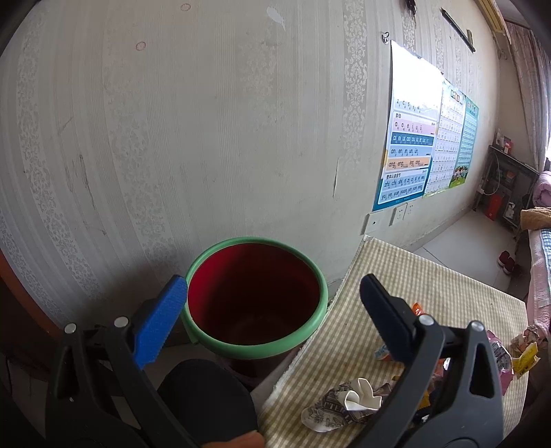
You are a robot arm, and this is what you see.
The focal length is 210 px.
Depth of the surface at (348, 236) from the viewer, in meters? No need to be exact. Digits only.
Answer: 0.70
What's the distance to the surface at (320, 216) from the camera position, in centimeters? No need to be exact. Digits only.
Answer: 60
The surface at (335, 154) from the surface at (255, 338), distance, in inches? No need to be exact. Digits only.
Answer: 19
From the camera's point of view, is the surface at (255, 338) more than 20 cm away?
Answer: yes
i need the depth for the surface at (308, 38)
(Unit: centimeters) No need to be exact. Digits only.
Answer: 33
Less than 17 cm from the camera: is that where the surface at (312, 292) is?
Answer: no
